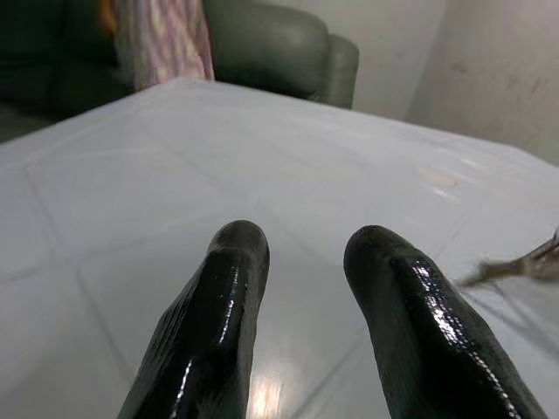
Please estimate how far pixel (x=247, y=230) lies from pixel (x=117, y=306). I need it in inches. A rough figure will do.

3 inches

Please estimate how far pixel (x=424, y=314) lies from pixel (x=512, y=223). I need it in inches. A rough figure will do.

13 inches

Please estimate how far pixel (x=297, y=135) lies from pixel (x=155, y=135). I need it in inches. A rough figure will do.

8 inches

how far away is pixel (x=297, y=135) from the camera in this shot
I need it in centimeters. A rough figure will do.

47 centimeters

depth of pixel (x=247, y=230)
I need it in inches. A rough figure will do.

4 inches

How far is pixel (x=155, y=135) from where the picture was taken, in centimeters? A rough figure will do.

34 centimeters

